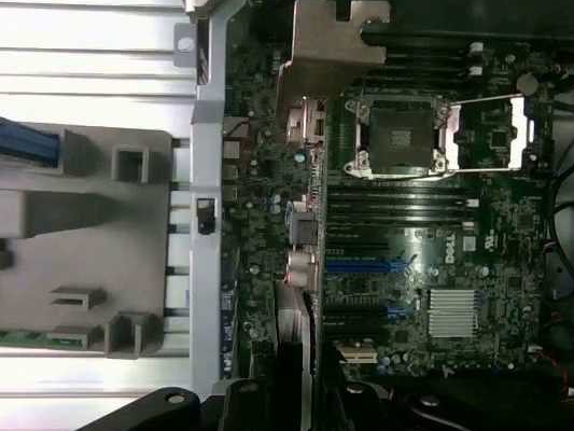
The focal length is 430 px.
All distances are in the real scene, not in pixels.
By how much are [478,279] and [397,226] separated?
9.2 cm

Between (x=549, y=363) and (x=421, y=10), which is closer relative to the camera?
(x=421, y=10)

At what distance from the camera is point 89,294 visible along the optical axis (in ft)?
1.206

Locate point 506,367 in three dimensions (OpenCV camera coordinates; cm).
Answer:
(20.8, 14.5, 40.1)

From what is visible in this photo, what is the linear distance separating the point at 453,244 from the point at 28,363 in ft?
1.364

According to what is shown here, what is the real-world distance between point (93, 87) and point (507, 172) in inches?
15.35

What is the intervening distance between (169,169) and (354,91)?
0.598ft

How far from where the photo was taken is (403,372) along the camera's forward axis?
1.289ft

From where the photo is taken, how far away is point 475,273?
39.5 centimetres

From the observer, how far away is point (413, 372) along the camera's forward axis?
15.50 inches

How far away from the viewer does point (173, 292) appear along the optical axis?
39.8 centimetres

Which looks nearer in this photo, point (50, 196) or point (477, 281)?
point (50, 196)

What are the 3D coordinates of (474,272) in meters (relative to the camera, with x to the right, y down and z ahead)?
(0.173, 0.053, 0.395)

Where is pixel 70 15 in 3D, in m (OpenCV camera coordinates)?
(-0.198, -0.183, 0.383)

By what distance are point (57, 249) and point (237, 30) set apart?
0.842ft

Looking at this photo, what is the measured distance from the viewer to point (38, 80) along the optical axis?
383 mm

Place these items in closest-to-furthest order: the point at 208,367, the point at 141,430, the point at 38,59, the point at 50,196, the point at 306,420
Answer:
the point at 141,430, the point at 306,420, the point at 208,367, the point at 50,196, the point at 38,59

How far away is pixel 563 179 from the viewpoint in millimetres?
380

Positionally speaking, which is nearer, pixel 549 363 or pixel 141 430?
pixel 141 430

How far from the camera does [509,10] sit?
334 millimetres

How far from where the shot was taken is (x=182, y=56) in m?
0.240

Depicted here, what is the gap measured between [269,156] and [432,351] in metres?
0.236

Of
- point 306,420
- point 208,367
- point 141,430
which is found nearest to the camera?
point 141,430
